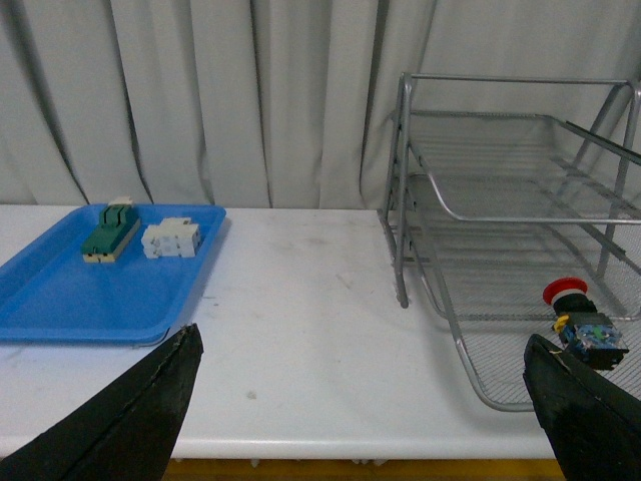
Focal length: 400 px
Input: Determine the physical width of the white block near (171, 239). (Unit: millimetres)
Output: 81 mm
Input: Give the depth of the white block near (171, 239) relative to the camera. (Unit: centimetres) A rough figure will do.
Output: 58 cm
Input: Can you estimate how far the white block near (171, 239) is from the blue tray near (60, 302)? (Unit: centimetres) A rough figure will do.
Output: 16 cm
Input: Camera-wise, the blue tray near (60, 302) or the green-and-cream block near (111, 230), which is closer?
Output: The blue tray
